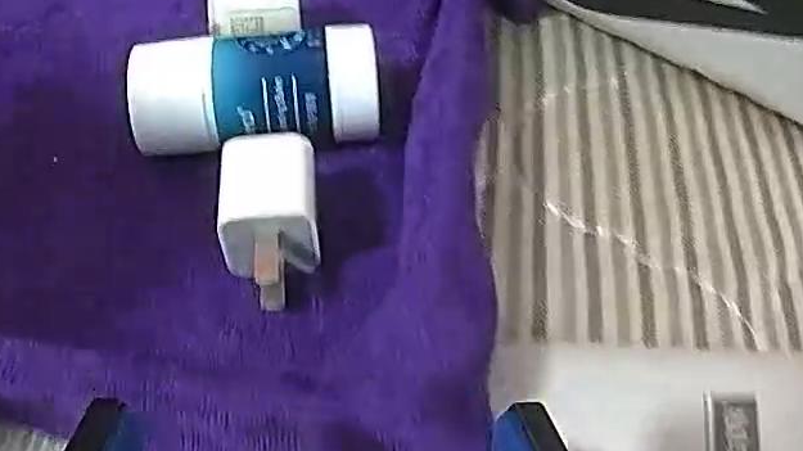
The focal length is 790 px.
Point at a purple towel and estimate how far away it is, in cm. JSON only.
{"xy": [19, 216], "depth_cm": 24.4}
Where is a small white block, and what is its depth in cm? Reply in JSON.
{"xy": [257, 4], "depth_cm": 26.3}
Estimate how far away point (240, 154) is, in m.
0.218
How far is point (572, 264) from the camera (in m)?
0.224
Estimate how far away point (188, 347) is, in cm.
21.0
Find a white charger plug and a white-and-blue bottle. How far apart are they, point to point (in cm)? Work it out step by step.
White charger plug: pixel (266, 210), depth ≈ 20.4 cm
White-and-blue bottle: pixel (257, 100), depth ≈ 22.9 cm
Difference across the image ≈ 3.2 cm
Depth difference = 22.9 - 20.4 = 2.5 cm
Total distance = √(difference across the image² + depth difference²) = √(3.2² + 2.5²) = 4.1 cm
